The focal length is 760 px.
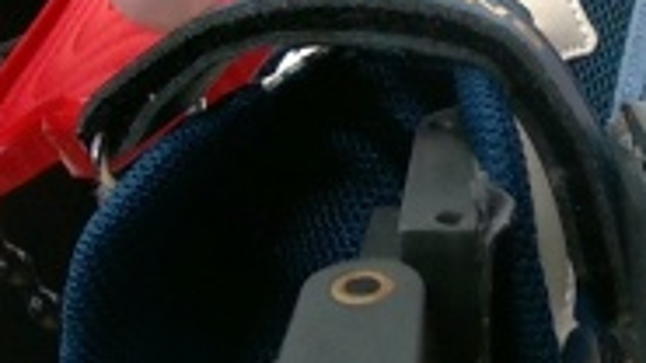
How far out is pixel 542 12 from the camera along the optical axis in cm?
12.8

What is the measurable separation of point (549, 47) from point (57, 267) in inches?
54.28

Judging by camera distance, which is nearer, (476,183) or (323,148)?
(476,183)

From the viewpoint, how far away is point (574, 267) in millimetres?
91

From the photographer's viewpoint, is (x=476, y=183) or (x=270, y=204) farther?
(x=270, y=204)

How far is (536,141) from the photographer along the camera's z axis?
8.9 centimetres

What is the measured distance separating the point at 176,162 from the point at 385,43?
1.30 inches

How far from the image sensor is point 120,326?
0.363ft

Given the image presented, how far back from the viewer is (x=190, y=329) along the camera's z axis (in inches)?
4.78

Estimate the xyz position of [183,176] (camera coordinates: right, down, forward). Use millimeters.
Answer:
(-18, -1, 110)

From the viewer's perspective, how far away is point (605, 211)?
8.9 cm

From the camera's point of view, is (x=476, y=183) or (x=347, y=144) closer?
(x=476, y=183)

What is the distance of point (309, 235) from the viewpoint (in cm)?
12.9

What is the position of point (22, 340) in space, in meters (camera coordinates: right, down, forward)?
(-0.460, 0.247, 1.349)

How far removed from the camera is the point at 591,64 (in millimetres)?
127

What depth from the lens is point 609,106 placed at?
12.1cm

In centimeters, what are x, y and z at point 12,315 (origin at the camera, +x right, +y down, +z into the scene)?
(-47.4, 20.7, 134.2)

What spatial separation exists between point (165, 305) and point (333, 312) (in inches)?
2.09

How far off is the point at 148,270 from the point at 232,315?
0.067 ft

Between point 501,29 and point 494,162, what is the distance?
0.016m
